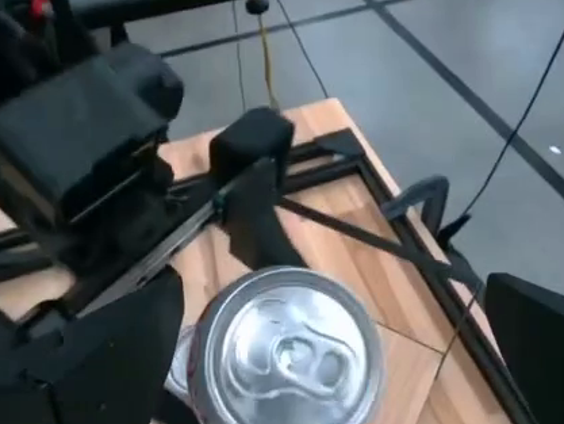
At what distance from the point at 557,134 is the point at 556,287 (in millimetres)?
789

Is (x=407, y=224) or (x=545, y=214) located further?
(x=545, y=214)

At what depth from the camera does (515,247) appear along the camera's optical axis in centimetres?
149.1

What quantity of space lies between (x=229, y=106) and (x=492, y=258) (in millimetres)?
1358

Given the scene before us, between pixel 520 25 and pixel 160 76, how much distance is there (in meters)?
2.834

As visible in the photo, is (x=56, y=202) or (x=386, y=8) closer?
(x=56, y=202)

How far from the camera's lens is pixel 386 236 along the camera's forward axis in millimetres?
562

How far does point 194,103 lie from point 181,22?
0.871m

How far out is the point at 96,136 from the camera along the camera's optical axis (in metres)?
0.143

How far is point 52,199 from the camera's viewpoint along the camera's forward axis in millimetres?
136

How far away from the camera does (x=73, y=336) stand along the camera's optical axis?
7.2 cm

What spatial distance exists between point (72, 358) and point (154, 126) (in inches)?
4.05

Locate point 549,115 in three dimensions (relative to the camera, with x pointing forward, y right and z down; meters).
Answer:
(1.908, 1.203, -0.431)

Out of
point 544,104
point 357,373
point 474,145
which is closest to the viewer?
point 357,373

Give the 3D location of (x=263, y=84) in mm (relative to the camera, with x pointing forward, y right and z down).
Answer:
(2231, -93, -646)

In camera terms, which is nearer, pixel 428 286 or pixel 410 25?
pixel 428 286

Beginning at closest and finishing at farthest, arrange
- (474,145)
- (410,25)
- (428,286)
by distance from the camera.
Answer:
1. (428,286)
2. (474,145)
3. (410,25)

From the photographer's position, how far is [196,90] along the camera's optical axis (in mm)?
2252

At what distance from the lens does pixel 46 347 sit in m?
0.069

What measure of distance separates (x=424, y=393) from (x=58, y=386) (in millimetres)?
398

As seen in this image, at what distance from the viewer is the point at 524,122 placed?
1894 millimetres

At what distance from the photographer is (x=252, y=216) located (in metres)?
0.199

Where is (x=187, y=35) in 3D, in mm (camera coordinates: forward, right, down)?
(2617, -558, -1044)
